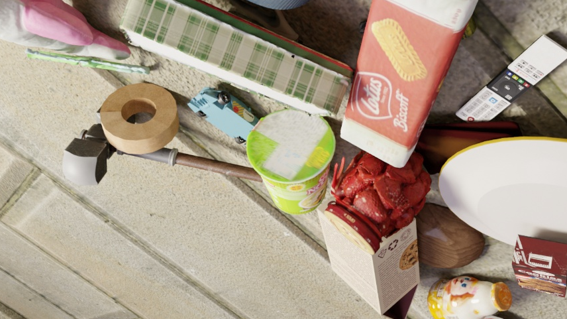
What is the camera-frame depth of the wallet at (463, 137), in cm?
61.1
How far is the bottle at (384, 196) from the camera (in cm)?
65.0
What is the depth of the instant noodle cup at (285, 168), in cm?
71.2
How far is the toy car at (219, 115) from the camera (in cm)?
73.2
